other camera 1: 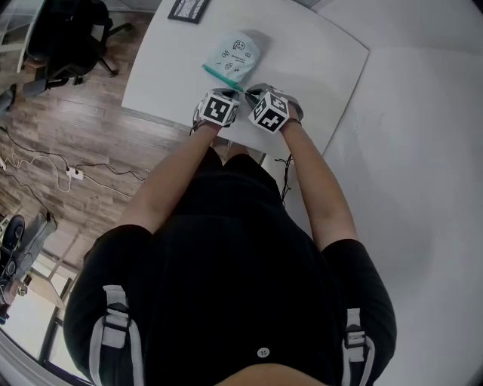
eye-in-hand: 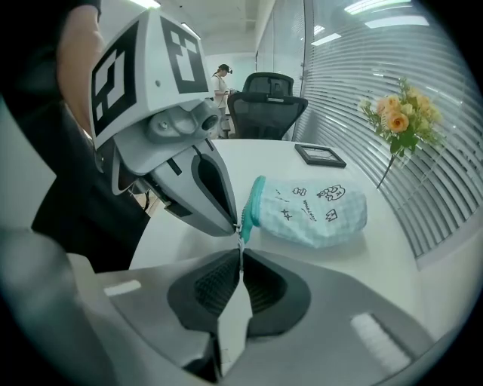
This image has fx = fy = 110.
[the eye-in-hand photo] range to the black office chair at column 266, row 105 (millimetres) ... 594
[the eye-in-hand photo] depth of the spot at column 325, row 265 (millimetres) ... 127
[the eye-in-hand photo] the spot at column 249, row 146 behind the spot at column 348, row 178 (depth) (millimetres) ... 127
